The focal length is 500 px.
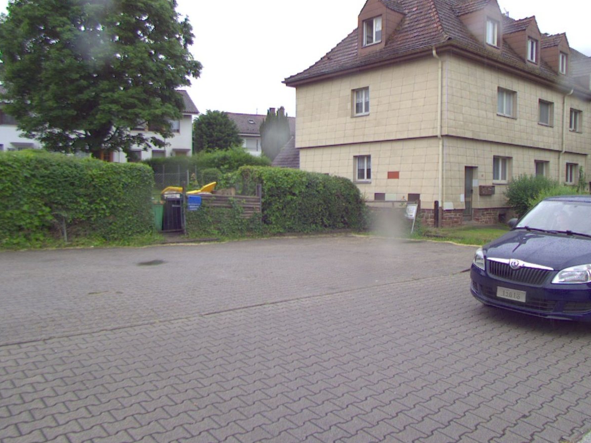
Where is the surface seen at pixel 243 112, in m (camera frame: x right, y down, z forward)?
(-6.40, -13.18, 62.23)

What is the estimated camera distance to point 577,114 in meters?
25.9

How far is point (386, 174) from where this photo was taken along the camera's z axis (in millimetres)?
19244

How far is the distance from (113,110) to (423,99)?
640 inches

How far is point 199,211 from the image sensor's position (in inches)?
554

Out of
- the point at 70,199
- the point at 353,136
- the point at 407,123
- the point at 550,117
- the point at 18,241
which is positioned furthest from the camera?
the point at 550,117

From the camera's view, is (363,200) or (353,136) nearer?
(363,200)

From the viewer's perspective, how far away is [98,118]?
85.9 feet

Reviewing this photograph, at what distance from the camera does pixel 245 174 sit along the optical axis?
16477mm

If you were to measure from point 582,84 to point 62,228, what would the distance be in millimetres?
23367

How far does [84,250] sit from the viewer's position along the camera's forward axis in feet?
37.4

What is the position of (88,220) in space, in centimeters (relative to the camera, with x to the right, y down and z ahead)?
(-498, -2, 1233)

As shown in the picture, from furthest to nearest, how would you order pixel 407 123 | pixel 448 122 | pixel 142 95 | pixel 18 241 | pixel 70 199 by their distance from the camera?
pixel 142 95, pixel 407 123, pixel 448 122, pixel 70 199, pixel 18 241

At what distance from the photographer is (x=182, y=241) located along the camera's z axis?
13.1m

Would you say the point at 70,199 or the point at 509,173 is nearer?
the point at 70,199

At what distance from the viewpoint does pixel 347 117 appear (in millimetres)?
20513

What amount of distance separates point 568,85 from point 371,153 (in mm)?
10491

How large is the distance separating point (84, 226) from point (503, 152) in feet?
51.2

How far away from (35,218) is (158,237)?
278 centimetres

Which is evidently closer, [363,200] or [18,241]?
[18,241]

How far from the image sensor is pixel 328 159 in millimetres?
21729

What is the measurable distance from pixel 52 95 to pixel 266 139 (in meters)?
15.4

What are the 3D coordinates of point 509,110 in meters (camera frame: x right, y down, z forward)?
(8.90, -4.45, 20.10)
